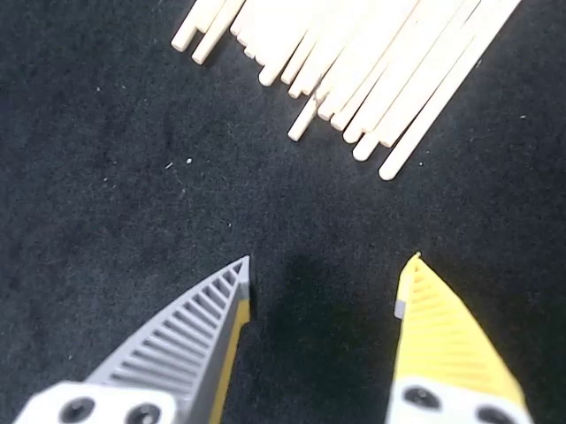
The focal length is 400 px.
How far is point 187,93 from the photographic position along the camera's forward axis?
159mm

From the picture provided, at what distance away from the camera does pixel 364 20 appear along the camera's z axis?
150 millimetres

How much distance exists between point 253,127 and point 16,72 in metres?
0.105

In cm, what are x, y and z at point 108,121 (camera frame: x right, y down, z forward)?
(-6.6, -3.4, 16.1)

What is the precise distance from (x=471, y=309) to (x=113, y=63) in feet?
0.539

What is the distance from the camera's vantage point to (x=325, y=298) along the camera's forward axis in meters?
0.141

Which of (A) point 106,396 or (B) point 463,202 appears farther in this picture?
(B) point 463,202

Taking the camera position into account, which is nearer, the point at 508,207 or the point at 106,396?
the point at 106,396

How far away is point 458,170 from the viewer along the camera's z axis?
5.64 inches

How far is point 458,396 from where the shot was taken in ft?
0.243

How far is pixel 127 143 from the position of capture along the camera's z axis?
0.521 feet

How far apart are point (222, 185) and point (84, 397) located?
9.1 cm

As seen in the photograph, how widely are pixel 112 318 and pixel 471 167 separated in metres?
0.140

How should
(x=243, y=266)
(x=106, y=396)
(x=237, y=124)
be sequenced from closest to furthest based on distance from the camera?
(x=106, y=396) < (x=243, y=266) < (x=237, y=124)

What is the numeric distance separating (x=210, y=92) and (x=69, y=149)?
0.061 meters

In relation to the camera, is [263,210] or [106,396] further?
[263,210]

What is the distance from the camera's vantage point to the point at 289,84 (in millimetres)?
154

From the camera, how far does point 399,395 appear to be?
0.076m

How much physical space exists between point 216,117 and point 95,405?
0.362 feet

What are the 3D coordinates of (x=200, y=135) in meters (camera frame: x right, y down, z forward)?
(-0.028, -0.028, 0.156)

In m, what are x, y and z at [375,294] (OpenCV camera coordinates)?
(0.035, 0.030, 0.140)

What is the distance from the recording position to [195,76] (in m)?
0.160

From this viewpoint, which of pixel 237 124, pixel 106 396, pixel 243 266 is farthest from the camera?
pixel 237 124
